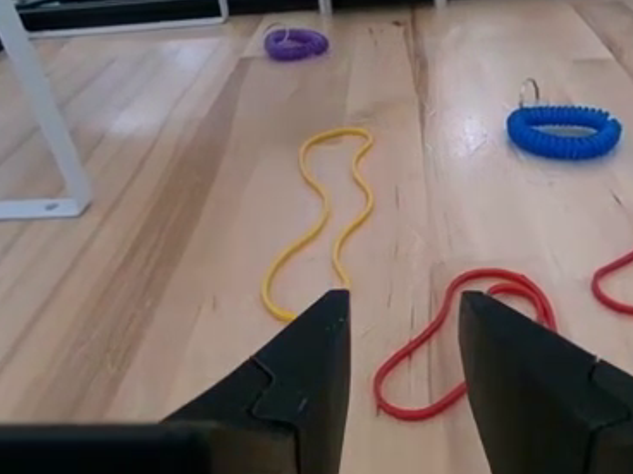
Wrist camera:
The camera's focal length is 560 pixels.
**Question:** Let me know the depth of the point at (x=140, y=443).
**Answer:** approximately 36 millimetres

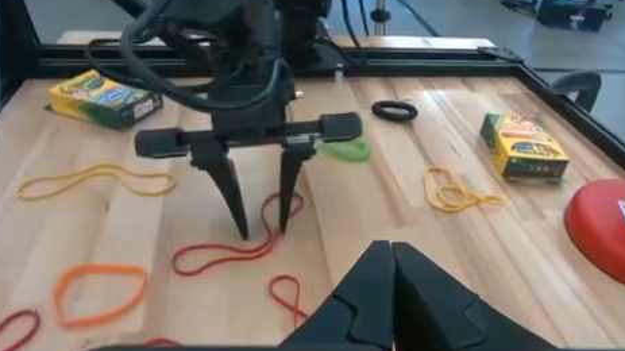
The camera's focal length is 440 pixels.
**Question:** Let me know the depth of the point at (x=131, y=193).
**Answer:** approximately 429 millimetres

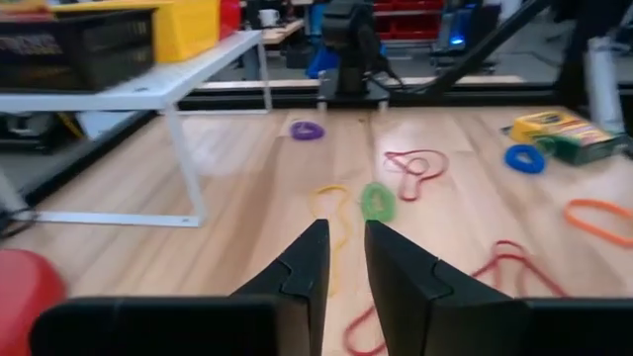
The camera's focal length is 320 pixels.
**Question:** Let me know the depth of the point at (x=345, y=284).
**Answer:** approximately 255 millimetres

